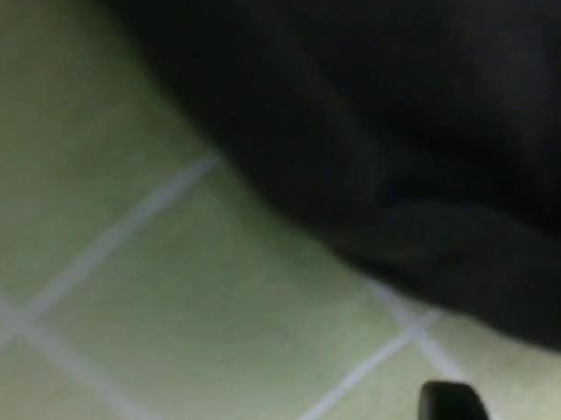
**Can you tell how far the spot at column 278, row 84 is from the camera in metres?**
Approximately 0.107 m.

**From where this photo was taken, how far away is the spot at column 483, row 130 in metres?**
Approximately 0.121 m.

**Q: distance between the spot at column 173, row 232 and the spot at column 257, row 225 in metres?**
Approximately 0.012 m.

